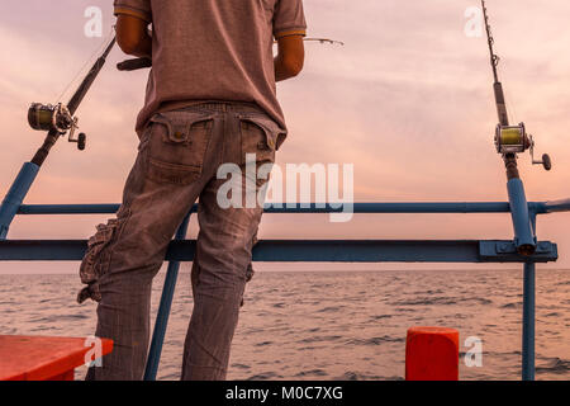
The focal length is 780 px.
Tell me how far into the scene the fishing rod at (147, 61) sits, measured from the camera.
A: 2.3 m
B: 19.3 m
C: 9.5 m
D: 4.6 m
A

How far back from the lens is the vertical railing post at (164, 310)?
A: 2.7 m
B: 1.8 m
C: 0.8 m
D: 1.2 m
A

What distance is the cargo pants from the camera at?
A: 2.1 m
B: 4.2 m
A

